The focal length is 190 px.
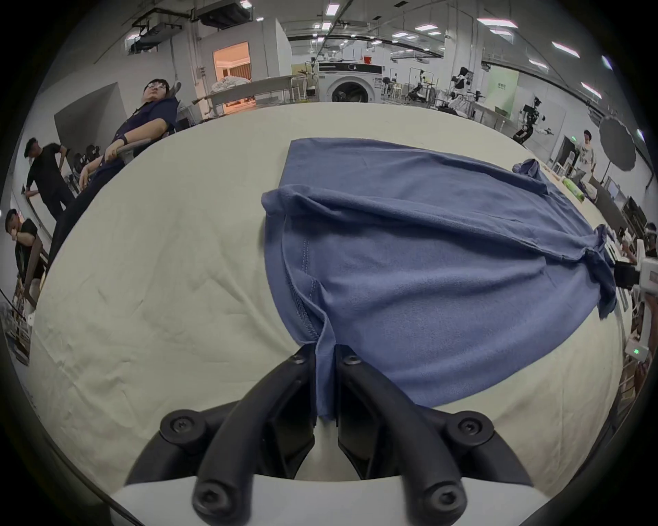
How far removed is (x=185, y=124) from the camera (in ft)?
11.24
